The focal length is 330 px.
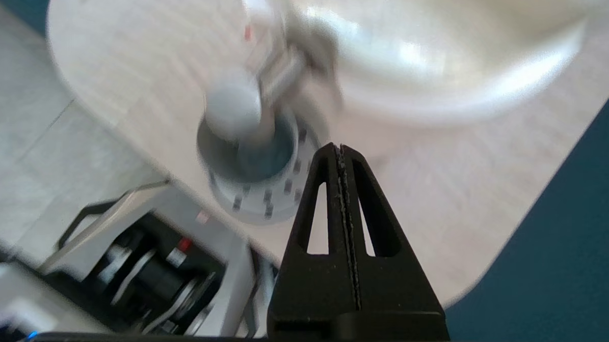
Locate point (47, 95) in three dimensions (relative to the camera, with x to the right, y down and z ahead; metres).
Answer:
(-0.973, -0.284, 1.234)

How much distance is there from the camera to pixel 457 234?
394 mm

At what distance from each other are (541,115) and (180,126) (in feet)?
1.478

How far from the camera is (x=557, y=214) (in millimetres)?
688

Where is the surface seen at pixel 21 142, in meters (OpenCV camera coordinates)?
(-1.063, -0.108, 1.228)

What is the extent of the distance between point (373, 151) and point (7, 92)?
149.8 centimetres

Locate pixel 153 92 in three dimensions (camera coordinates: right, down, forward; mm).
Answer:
(-192, -100, 415)

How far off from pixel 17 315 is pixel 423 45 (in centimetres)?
61.6

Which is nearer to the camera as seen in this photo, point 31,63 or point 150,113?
point 150,113

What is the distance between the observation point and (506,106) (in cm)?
40.6

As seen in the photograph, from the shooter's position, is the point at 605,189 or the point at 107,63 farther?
the point at 605,189

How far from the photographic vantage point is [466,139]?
404 millimetres

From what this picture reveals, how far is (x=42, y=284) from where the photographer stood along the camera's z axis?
469mm

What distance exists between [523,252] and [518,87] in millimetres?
436

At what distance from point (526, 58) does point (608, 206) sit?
0.513 m

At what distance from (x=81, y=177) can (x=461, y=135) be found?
130.4cm

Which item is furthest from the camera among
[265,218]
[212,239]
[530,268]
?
[212,239]

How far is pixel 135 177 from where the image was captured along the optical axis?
1205 mm

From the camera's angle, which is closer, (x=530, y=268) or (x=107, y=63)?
(x=107, y=63)

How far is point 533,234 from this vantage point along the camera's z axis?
0.686m

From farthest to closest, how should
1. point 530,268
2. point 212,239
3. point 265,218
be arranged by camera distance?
1. point 212,239
2. point 530,268
3. point 265,218

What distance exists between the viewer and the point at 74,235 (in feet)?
3.174

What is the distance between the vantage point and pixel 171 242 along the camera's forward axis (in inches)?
37.06
